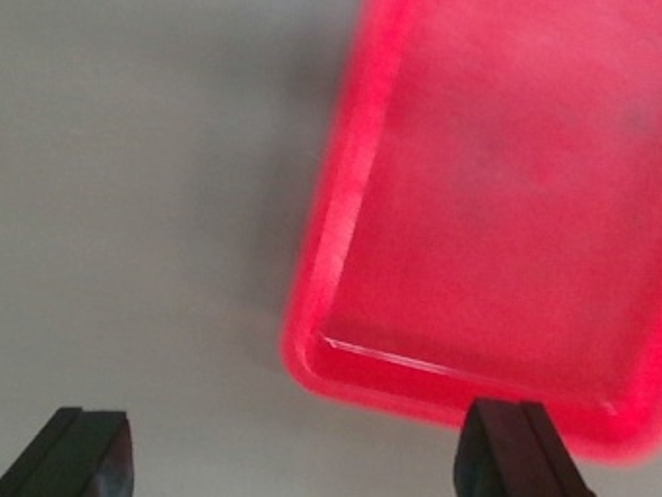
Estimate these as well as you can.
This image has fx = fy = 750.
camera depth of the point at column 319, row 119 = 460 millimeters
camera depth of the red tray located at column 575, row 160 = 458 millimeters
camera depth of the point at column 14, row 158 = 485 millimeters
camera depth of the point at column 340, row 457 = 557 millimeters
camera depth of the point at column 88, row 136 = 475 millimeters
